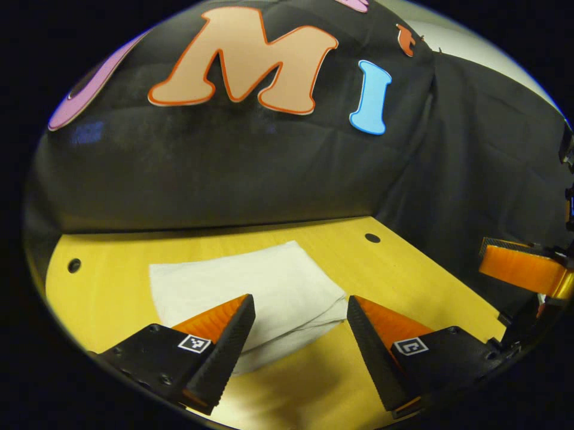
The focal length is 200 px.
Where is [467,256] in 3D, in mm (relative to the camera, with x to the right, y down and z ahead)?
(771, 203, 526)

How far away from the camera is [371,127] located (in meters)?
0.452

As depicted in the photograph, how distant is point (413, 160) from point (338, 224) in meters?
0.450

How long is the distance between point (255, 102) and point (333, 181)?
30.4cm

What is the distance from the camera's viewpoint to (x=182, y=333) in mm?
71

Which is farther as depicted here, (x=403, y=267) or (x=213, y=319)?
(x=403, y=267)

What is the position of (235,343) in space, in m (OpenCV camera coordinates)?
(-0.035, 0.089, 0.091)

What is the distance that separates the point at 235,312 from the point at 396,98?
710 mm

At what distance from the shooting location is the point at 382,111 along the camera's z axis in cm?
43.9

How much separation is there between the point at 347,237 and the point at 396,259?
160 millimetres

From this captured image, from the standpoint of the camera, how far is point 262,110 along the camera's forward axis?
0.316 metres

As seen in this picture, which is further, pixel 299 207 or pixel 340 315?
pixel 299 207

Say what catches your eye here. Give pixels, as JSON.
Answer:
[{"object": "yellow table", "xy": [103, 286]}, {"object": "trousers", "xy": [268, 279]}]

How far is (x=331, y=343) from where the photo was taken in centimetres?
21.0

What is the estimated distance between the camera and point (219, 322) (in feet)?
0.324

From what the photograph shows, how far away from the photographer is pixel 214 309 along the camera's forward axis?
0.378ft

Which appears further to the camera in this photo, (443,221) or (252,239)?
(443,221)

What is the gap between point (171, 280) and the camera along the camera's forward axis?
0.283 m
